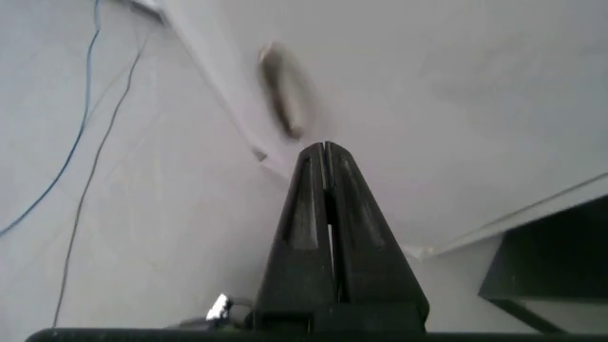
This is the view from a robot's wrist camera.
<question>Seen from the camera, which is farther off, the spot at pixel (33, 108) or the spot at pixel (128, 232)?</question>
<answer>The spot at pixel (33, 108).</answer>
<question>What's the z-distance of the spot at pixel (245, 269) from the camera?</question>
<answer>Approx. 965 mm.</answer>
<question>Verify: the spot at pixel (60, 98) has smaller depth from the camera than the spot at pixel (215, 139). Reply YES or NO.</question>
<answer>NO.</answer>
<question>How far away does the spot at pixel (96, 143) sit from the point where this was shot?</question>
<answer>Approx. 1211 mm.</answer>
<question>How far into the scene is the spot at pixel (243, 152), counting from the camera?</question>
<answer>Approx. 1084 mm.</answer>
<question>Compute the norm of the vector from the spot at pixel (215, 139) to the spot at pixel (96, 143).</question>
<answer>Approx. 494 mm.</answer>
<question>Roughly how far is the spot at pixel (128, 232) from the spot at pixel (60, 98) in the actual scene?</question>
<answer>Approx. 699 mm.</answer>
